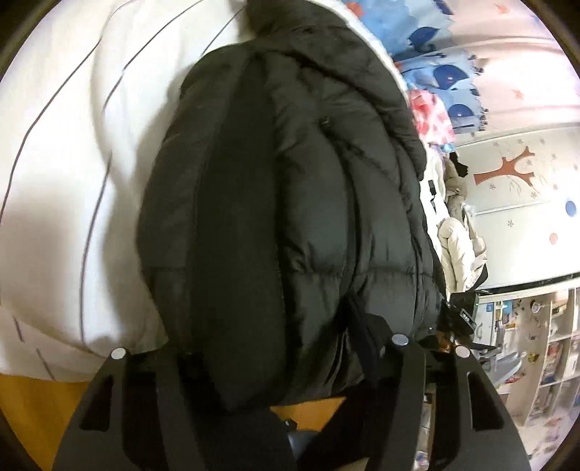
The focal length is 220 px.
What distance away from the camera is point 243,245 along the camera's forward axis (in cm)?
8.9

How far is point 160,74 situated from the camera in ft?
0.311

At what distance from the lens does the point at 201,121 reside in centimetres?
8.4

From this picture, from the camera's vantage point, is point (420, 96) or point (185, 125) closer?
point (185, 125)

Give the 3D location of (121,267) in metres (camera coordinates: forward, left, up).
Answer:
(0.082, 0.082, -0.013)

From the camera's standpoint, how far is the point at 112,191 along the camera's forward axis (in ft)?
0.263

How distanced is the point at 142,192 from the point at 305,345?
0.356ft

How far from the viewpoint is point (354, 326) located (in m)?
0.095

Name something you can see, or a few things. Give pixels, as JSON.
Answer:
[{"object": "white bedsheet", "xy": [73, 152]}]

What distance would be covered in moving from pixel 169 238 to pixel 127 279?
38mm

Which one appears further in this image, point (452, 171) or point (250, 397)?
point (452, 171)

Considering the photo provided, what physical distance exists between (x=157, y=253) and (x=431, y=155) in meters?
1.188

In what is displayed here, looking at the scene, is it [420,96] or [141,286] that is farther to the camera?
[420,96]

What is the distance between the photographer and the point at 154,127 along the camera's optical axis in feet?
0.311

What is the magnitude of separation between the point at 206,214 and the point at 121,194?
50mm

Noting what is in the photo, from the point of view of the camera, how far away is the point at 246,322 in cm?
8.2

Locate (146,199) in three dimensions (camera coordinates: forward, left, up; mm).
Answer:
(81, 63, 18)

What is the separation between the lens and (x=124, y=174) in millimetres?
84
